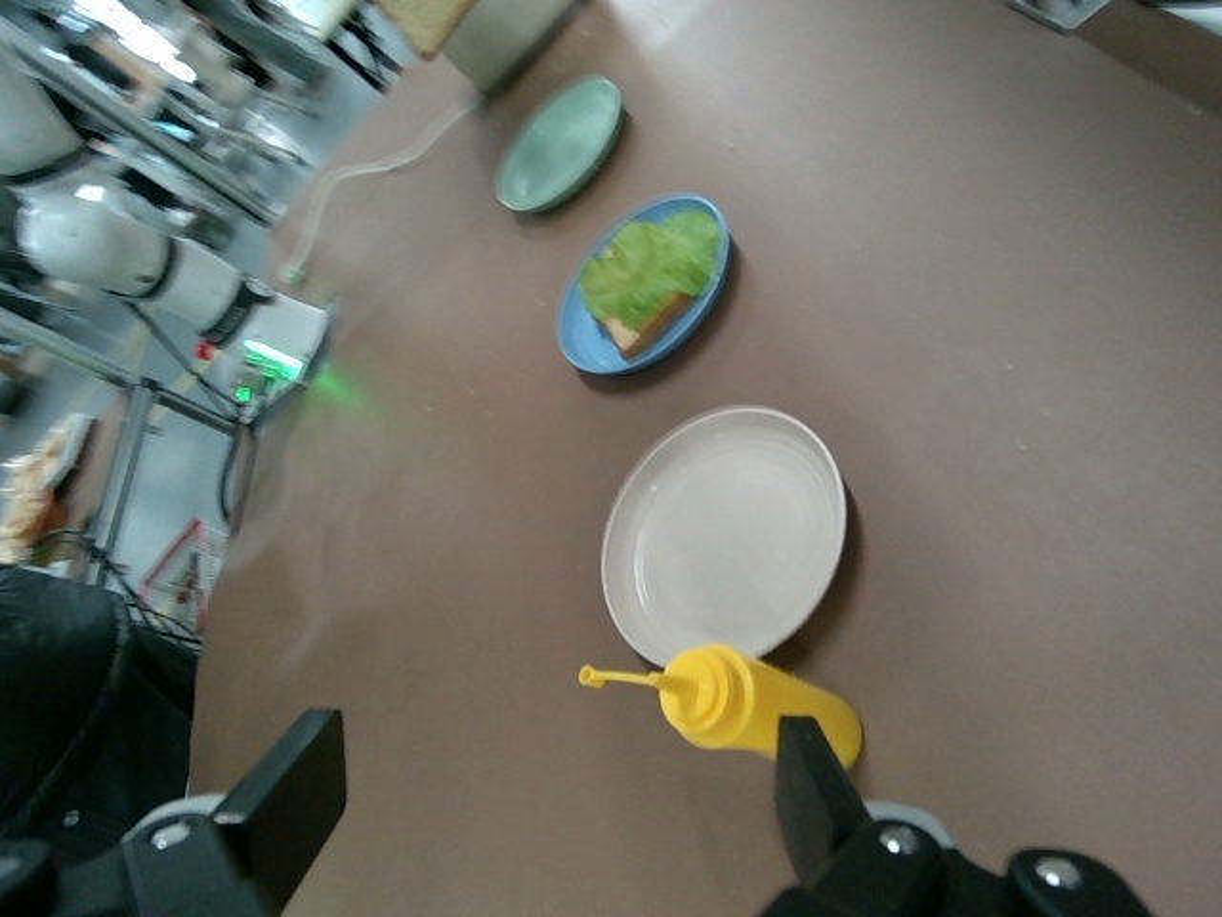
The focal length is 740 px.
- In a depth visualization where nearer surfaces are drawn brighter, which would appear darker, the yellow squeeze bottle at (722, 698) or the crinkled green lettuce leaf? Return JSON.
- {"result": "the crinkled green lettuce leaf"}
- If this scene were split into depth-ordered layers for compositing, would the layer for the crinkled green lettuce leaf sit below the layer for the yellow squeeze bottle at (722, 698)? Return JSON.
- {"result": "yes"}
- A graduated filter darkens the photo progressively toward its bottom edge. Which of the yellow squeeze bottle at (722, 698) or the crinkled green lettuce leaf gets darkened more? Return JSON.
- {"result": "the yellow squeeze bottle"}
